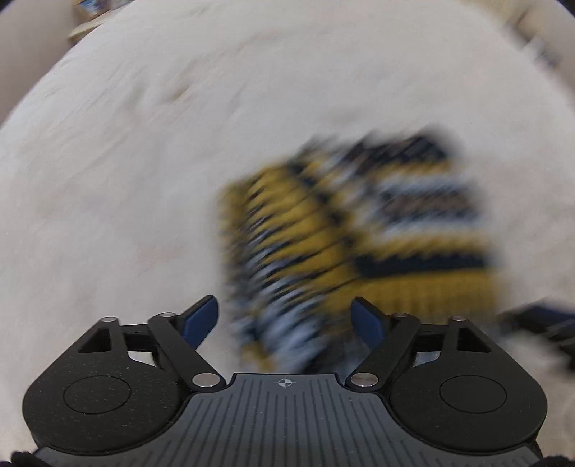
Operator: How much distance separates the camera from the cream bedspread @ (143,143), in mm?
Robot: 224 mm
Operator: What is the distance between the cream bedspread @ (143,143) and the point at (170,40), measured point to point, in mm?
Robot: 345 mm
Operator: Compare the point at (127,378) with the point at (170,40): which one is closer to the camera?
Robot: the point at (127,378)
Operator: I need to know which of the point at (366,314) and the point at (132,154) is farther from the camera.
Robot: the point at (132,154)
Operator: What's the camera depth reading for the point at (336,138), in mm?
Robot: 254 mm
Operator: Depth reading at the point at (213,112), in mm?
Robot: 262 mm
